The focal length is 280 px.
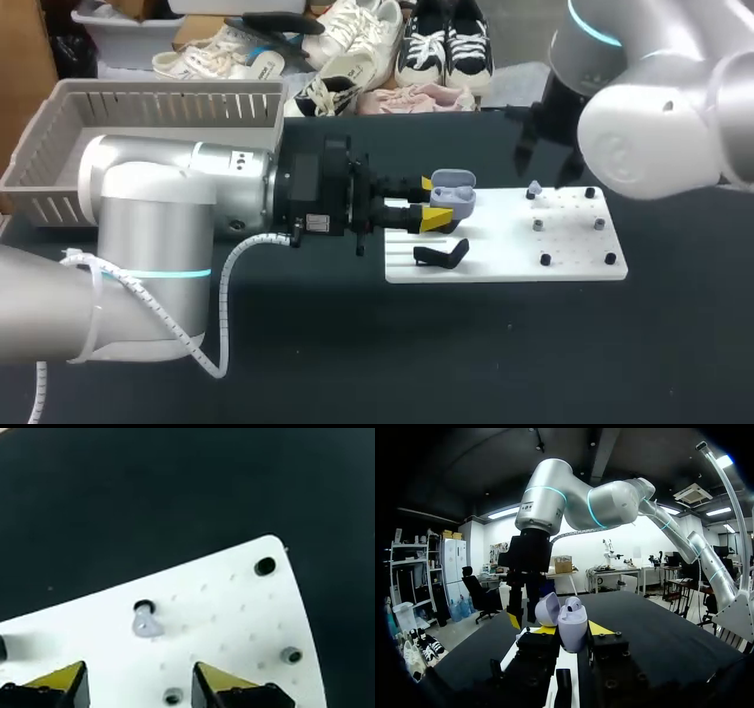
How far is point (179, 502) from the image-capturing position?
0.194 meters

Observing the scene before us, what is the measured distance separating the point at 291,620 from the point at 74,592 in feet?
0.498

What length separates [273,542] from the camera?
181 millimetres

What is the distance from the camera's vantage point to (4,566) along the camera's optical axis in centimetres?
18.8

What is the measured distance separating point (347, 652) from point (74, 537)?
222 millimetres

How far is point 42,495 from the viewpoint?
197 millimetres

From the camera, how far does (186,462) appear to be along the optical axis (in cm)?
19.9

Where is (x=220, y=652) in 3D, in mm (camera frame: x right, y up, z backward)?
(22, -54, -171)

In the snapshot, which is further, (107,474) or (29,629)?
(107,474)

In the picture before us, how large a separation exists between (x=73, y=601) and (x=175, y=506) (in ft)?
0.323

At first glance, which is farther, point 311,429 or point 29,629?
point 311,429

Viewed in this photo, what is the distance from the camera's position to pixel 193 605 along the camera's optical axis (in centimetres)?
17.5

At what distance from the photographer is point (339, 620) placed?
0.590ft

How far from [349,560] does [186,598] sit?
128mm

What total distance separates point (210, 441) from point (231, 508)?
0.192 ft

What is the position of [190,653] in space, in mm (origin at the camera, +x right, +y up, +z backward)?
(3, -55, -171)

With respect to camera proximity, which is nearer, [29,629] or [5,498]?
[29,629]

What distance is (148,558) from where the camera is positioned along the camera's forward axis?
0.617ft

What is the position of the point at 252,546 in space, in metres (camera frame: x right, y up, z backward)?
(0.043, 0.014, -0.181)

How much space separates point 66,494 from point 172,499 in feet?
0.277

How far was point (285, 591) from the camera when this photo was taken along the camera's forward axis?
176 mm
